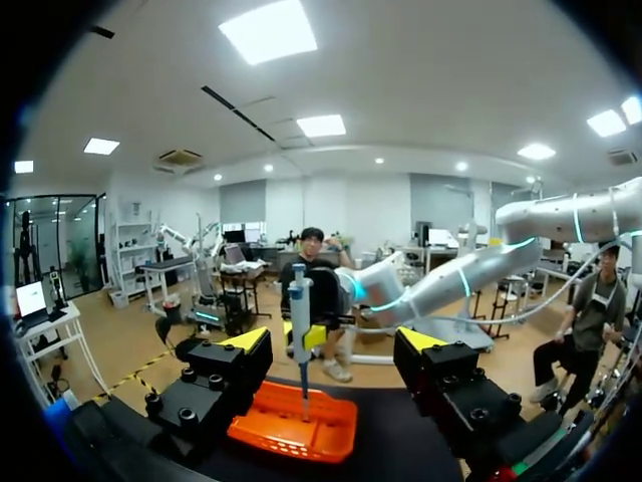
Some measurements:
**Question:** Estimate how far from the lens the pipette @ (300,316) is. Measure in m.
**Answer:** 0.28 m

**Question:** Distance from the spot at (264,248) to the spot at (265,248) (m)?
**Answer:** 0.03 m

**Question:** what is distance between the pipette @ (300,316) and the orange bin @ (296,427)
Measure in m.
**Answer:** 0.32 m

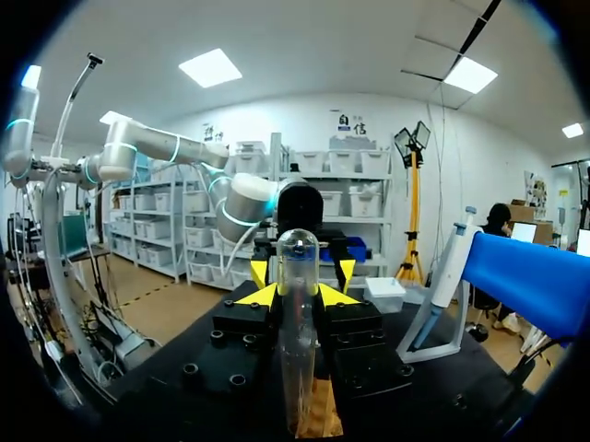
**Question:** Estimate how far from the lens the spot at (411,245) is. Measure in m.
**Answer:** 1.58 m

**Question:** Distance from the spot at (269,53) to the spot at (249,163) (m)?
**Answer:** 1.27 m

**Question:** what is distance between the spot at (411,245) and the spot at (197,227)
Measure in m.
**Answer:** 2.28 m

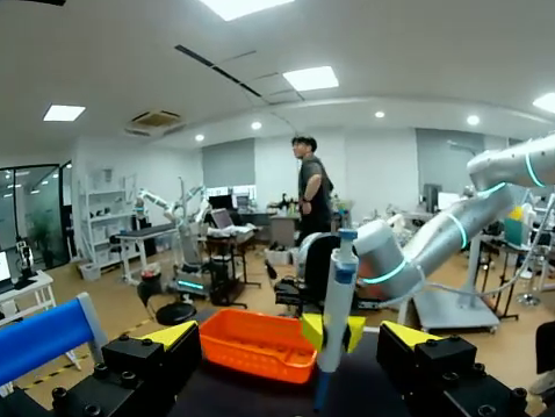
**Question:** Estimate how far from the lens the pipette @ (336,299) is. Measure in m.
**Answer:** 0.20 m

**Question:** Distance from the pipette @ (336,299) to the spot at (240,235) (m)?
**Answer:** 2.26 m

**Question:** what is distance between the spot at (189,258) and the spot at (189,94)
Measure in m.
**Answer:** 2.23 m

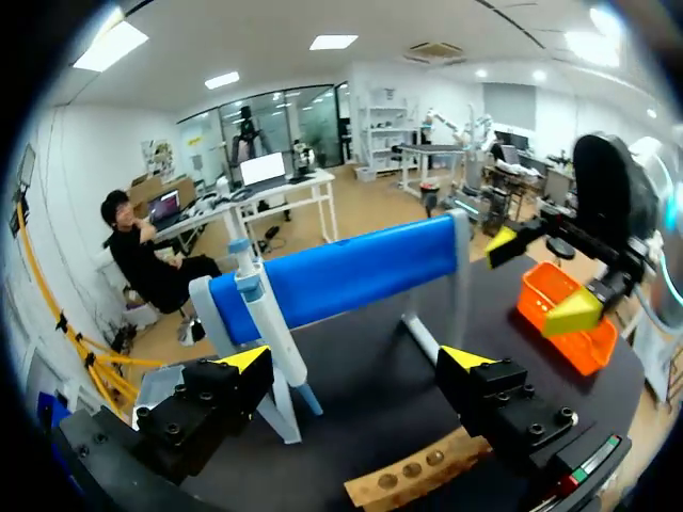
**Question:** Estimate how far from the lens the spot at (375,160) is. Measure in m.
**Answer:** 4.10 m

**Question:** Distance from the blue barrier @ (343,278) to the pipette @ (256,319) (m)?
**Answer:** 0.09 m

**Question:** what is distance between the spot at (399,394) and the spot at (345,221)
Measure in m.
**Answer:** 2.49 m

